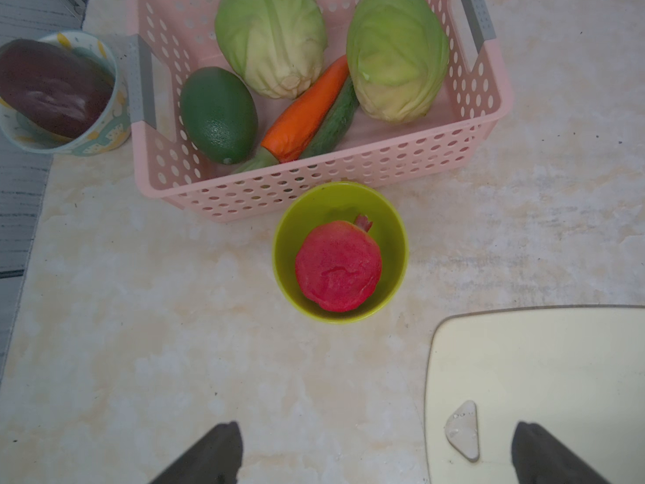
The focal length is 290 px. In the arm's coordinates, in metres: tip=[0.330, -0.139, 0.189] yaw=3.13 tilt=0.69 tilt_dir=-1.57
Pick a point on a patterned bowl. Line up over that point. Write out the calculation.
Patterned bowl: at (108, 133)
Going straight down, the gripper lands at: (368, 365)
Error right in the picture ≈ -0.247 m
Error up in the picture ≈ 0.203 m
Picture right, in the arm's axes = (cos(yaw), sin(yaw)) = (cos(3.13), sin(3.13)) = (-1.000, 0.012)
Picture up, in the arm's axes = (-sin(yaw), cos(yaw)) = (-0.012, -1.000)
Move = error right × picture right + error up × picture up = -0.247 × (-1.000, 0.012) + 0.203 × (-0.012, -1.000) = (0.245, -0.206) m
Goal = tip + move = (0.330, -0.139) + (0.245, -0.206) = (0.575, -0.345) m
Length of the move = √(0.245² + (-0.206)²) = 0.320 m
Lined up before the move (within 0.02 m)? 0.320 ≥ 0.02, so no
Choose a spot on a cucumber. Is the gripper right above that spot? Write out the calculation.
Cucumber: at (336, 124)
Going straight down, the gripper lands at: (368, 365)
Error right in the picture ≈ -0.029 m
Error up in the picture ≈ 0.214 m
Picture right, in the arm's axes = (cos(yaw), sin(yaw)) = (cos(3.13), sin(3.13)) = (-1.000, 0.012)
Picture up, in the arm's axes = (-sin(yaw), cos(yaw)) = (-0.012, -1.000)
Move = error right × picture right + error up × picture up = -0.029 × (-1.000, 0.012) + 0.214 × (-0.012, -1.000) = (0.026, -0.214) m
Goal = tip + move = (0.330, -0.139) + (0.026, -0.214) = (0.356, -0.353) m
Length of the move = √(0.026² + (-0.214)²) = 0.216 m
Lined up (within 0.02 m)? 0.216 ≥ 0.02, so no
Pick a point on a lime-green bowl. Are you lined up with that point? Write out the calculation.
Lime-green bowl: at (336, 201)
Going straight down, the gripper lands at: (368, 365)
Error right in the picture ≈ -0.027 m
Error up in the picture ≈ 0.134 m
Picture right, in the arm's axes = (cos(yaw), sin(yaw)) = (cos(3.13), sin(3.13)) = (-1.000, 0.012)
Picture up, in the arm's axes = (-sin(yaw), cos(yaw)) = (-0.012, -1.000)
Move = error right × picture right + error up × picture up = -0.027 × (-1.000, 0.012) + 0.134 × (-0.012, -1.000) = (0.025, -0.134) m
Goal = tip + move = (0.330, -0.139) + (0.025, -0.134) = (0.355, -0.273) m
Length of the move = √(0.025² + (-0.134)²) = 0.136 m
Lined up (within 0.02 m)? 0.136 ≥ 0.02, so no
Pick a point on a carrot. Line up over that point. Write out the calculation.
Carrot: at (289, 135)
Going straight down, the gripper lands at: (368, 365)
Error right in the picture ≈ -0.072 m
Error up in the picture ≈ 0.197 m
Picture right, in the arm's axes = (cos(yaw), sin(yaw)) = (cos(3.13), sin(3.13)) = (-1.000, 0.012)
Picture up, in the arm's axes = (-sin(yaw), cos(yaw)) = (-0.012, -1.000)
Move = error right × picture right + error up × picture up = -0.072 × (-1.000, 0.012) + 0.197 × (-0.012, -1.000) = (0.070, -0.198) m
Goal = tip + move = (0.330, -0.139) + (0.070, -0.198) = (0.400, -0.337) m
Length of the move = √(0.070² + (-0.198)²) = 0.210 m
Lined up before the move (within 0.02 m)? 0.210 ≥ 0.02, so no
